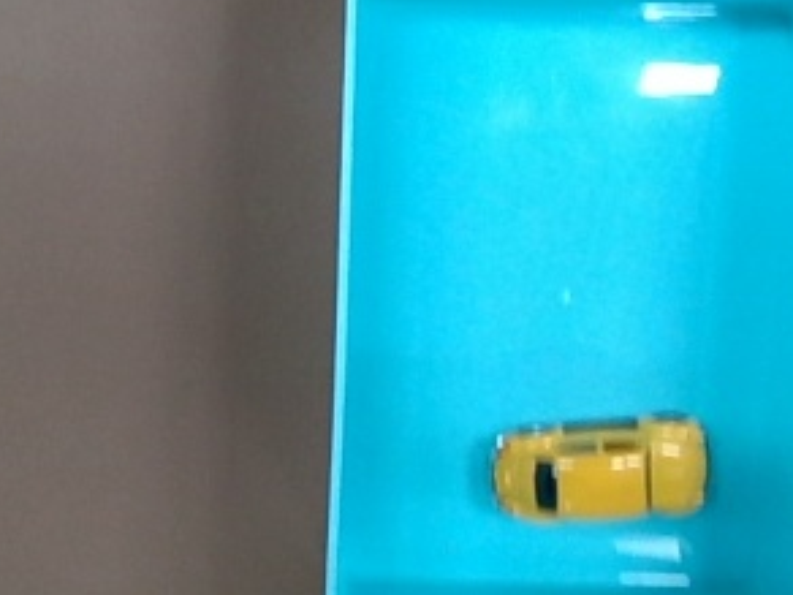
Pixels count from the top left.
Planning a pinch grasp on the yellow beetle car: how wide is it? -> 5 centimeters.
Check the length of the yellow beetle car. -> 11 centimeters.
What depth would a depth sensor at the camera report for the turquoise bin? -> 53 centimeters.
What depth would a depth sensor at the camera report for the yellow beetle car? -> 51 centimeters.
